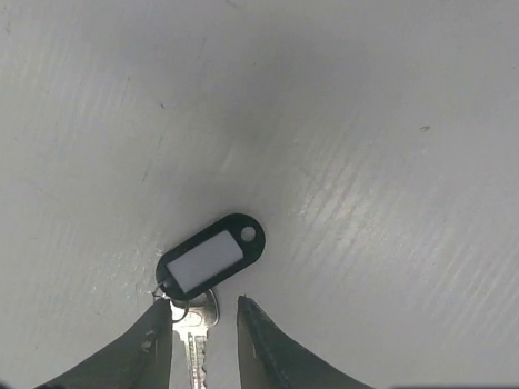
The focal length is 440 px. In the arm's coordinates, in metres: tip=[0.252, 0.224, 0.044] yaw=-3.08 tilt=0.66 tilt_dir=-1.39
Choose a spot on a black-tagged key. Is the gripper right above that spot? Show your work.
Black-tagged key: pixel (232, 242)
Where the gripper would land: (212, 281)
Gap right in the image ≈ 0.009 m
Gap up in the image ≈ 0.017 m
Image right, in the arm's axes = (cos(yaw), sin(yaw)) = (cos(-3.08), sin(-3.08)) = (-0.998, -0.062)
Image up, in the arm's axes = (-sin(yaw), cos(yaw)) = (0.062, -0.998)
Move = gap right * image right + gap up * image up = 0.009 * (-0.998, -0.062) + 0.017 * (0.062, -0.998) = (-0.008, -0.018) m
Goal = tip + move = (0.252, 0.224) + (-0.008, -0.018) = (0.244, 0.206) m
Length of the move = sqrt((-0.008)^2 + (-0.018)^2) = 0.01970 m
Lined up (within 0.02 m)? 0.01970 < 0.02, so yes
